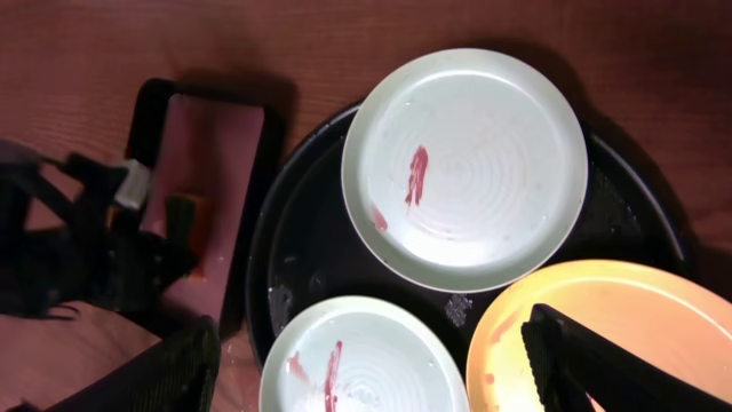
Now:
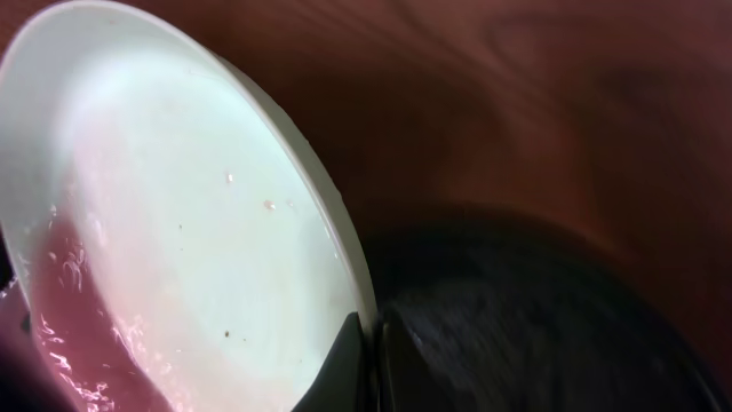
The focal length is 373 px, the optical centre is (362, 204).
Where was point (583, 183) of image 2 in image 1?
[479, 25]
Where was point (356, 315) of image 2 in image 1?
on the gripper
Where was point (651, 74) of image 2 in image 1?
out of view
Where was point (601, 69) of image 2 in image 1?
out of view
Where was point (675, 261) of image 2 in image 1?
[577, 55]
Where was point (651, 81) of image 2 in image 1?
out of view
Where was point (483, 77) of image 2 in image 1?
out of view
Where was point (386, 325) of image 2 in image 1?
on the gripper
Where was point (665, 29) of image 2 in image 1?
out of view
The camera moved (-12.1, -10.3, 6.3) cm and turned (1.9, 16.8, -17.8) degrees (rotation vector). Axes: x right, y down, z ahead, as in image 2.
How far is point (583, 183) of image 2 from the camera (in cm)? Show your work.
Same point in image 1: (479, 25)
Lens distortion: small
Corrected for the turn = (479, 25) rotated by (-1.9, -16.8, 17.8) degrees = (410, 75)
Shift in x = 410 - 583 = -173 px
Pixels from centre = 410 - 362 = 48 px
Depth = (focal length × move right - pixels from centre × move ahead) / shift = (373 × (-12.1) - 48 × 6.3) / (-173) = (-4513.3 - 302.4) / (-173) = -4815.7 / (-173) = 27.8 cm
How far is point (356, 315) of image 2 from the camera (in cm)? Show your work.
Same point in image 1: it moves with the camera, so can't triangulate
Depth by eye ≈ 8.7 cm
